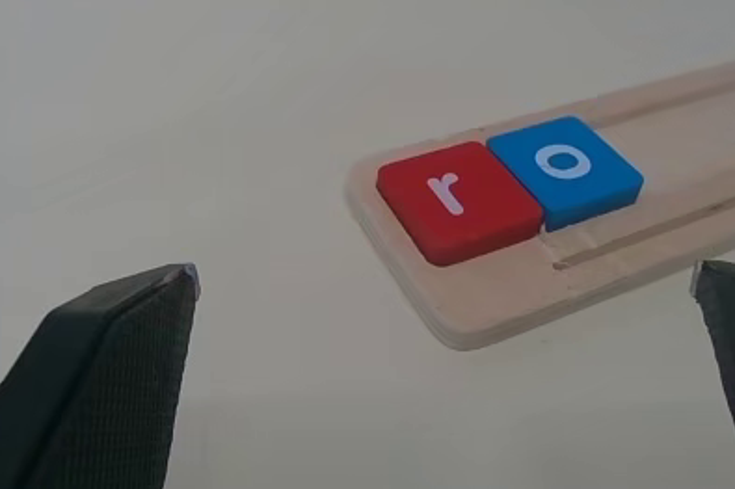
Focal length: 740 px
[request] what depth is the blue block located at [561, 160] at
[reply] Looks like 18.7 centimeters.
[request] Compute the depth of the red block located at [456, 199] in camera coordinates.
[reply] I'd estimate 17.5 centimeters.
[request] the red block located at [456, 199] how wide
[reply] Around 3.1 centimeters, I'd say.
